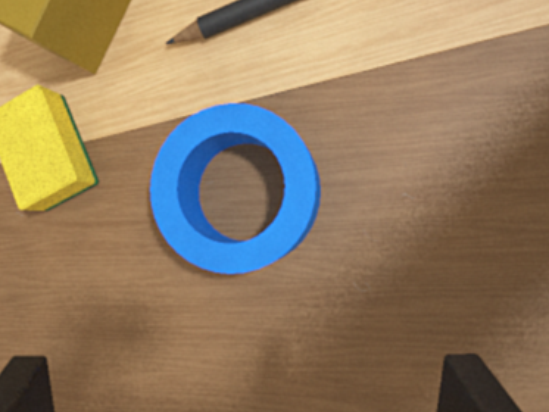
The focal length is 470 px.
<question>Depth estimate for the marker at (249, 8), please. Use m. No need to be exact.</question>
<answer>Its depth is about 0.35 meters.</answer>
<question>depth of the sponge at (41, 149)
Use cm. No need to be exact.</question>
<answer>Close to 35 centimeters.</answer>
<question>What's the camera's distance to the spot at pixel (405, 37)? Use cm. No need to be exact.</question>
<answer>Around 35 centimeters.</answer>
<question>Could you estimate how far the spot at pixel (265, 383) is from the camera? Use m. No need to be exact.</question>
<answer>Maybe 0.36 meters.</answer>
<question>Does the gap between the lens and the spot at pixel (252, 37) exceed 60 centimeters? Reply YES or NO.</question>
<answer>NO</answer>
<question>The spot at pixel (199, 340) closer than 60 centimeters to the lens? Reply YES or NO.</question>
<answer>YES</answer>
